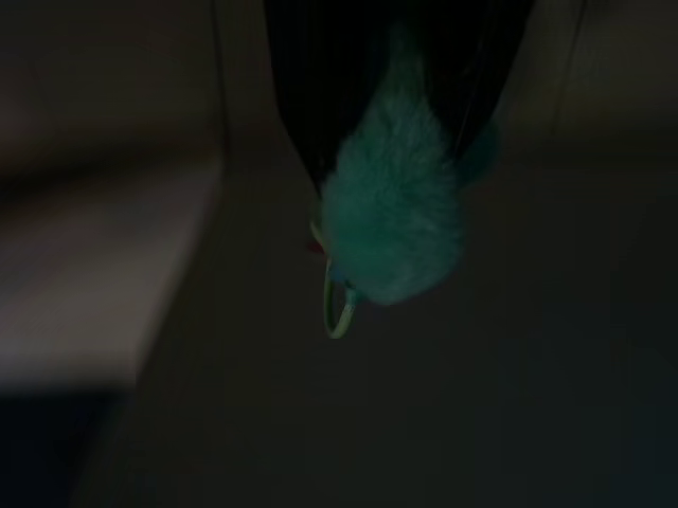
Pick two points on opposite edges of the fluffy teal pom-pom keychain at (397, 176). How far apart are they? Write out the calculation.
True size: about 2.5 cm
Edge pixels: (322, 188), (454, 168)
Size in pixels = sqrt((454 - 322)^2 + (188 - 168)^2) = 134 px
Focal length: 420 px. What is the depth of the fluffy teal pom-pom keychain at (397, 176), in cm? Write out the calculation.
Depth = focal length * true size / size in pixels = 420 * 2.5 / 134 = 7.8 cm
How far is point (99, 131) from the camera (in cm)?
79.1
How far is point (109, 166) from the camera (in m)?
0.815
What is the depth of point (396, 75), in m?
0.068
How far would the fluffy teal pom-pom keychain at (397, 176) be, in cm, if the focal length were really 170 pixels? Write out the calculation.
Depth = focal length * true size / size in pixels = 170 * 2.5 / 134 = 3.2 cm
